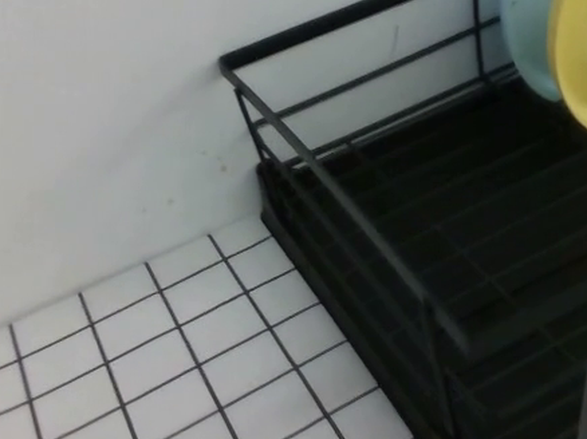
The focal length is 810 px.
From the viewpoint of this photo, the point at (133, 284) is fifty-nine centimetres away.
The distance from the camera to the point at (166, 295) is fifty-eight centimetres.
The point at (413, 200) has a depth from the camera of fifty-seven centimetres.
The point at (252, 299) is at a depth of fifty-six centimetres.
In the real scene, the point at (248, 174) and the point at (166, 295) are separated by ten centimetres, point to point.
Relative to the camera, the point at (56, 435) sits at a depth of fifty centimetres.
